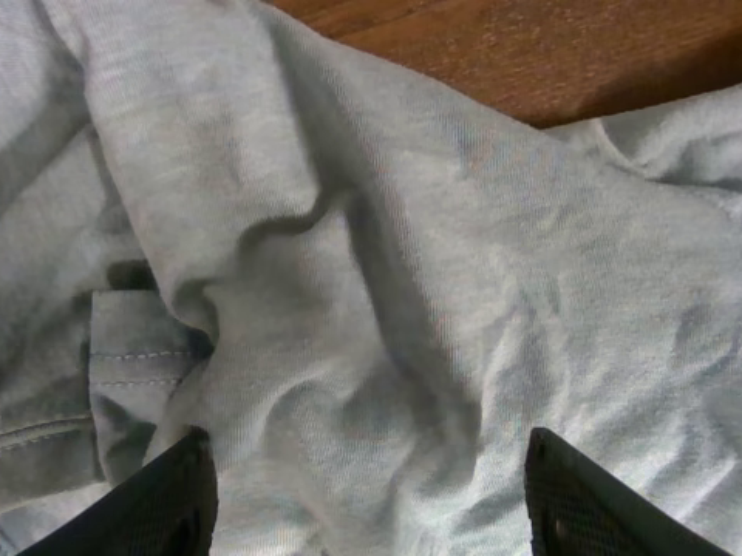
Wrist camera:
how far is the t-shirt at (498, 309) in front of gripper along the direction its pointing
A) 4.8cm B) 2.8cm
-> B
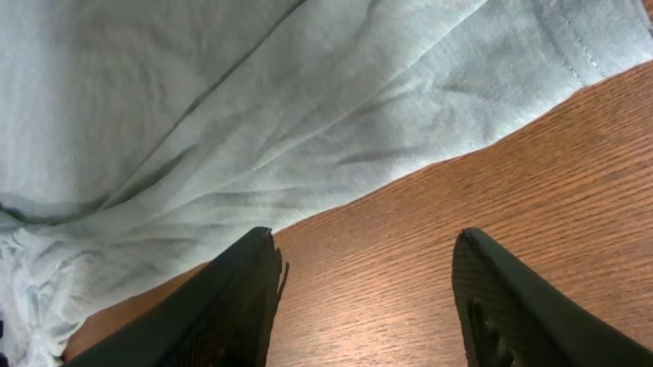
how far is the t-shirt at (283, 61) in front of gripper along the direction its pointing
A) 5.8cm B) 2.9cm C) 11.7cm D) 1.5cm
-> C
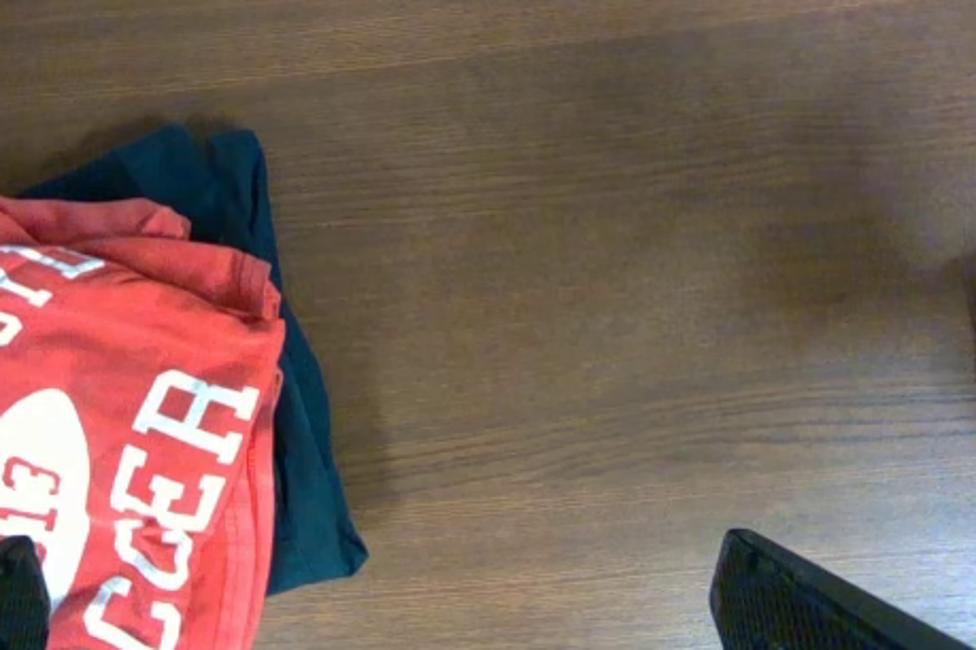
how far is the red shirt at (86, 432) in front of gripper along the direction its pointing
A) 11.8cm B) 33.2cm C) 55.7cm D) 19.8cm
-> D
